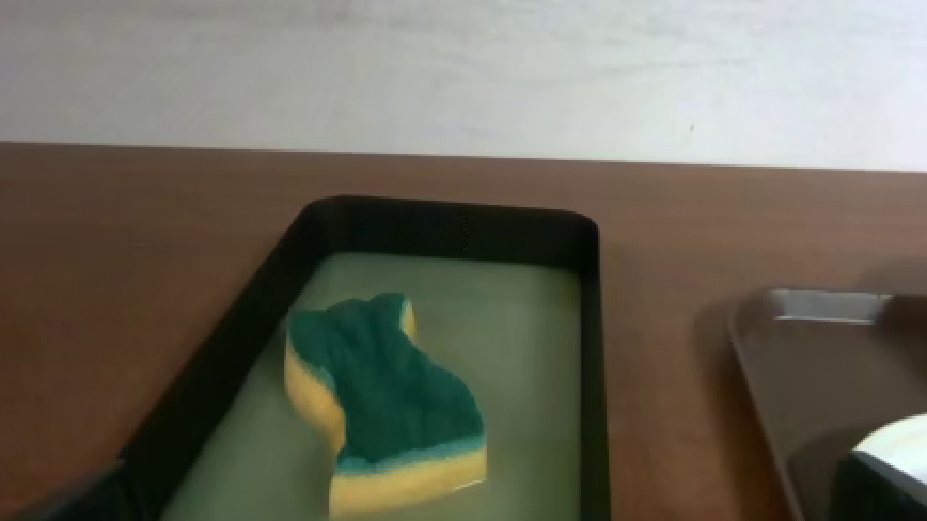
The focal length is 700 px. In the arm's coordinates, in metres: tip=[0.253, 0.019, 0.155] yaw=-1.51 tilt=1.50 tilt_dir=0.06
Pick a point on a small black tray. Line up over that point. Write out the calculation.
Small black tray: pixel (364, 225)
Going straight down, the gripper lands: below the image
Error right in the image ≈ -0.082 m
Error up in the image ≈ 0.345 m
Image right, in the arm's axes = (cos(yaw), sin(yaw)) = (cos(-1.51), sin(-1.51)) = (0.061, -0.998)
Image up, in the arm's axes = (-sin(yaw), cos(yaw)) = (0.998, 0.061)
Move = error right * image right + error up * image up = -0.082 * (0.061, -0.998) + 0.345 * (0.998, 0.061) = (0.339, 0.103) m
Goal = tip + move = (0.253, 0.019) + (0.339, 0.103) = (0.592, 0.122) m
Distance to move = sqrt(0.339^2 + 0.103^2) = 0.354 m
Already lined up (within 0.02 m)? 0.354 >= 0.02, so no
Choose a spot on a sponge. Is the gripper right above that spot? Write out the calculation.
Sponge: pixel (391, 408)
Going straight down, the gripper lands: below the image
Error right in the image ≈ -0.039 m
Error up in the image ≈ 0.159 m
Image right, in the arm's axes = (cos(yaw), sin(yaw)) = (cos(-1.51), sin(-1.51)) = (0.061, -0.998)
Image up, in the arm's axes = (-sin(yaw), cos(yaw)) = (0.998, 0.061)
Move = error right * image right + error up * image up = -0.039 * (0.061, -0.998) + 0.159 * (0.998, 0.061) = (0.156, 0.049) m
Goal = tip + move = (0.253, 0.019) + (0.156, 0.049) = (0.409, 0.068) m
Distance to move = sqrt(0.156^2 + 0.049^2) = 0.164 m
Lined up (within 0.02 m)? 0.164 >= 0.02, so no
